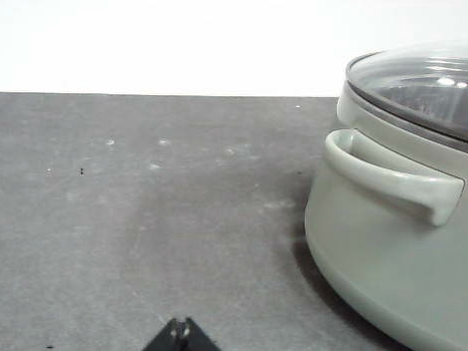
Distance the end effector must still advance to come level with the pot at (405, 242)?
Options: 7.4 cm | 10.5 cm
10.5 cm

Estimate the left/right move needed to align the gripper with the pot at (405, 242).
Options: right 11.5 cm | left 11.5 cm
right 11.5 cm

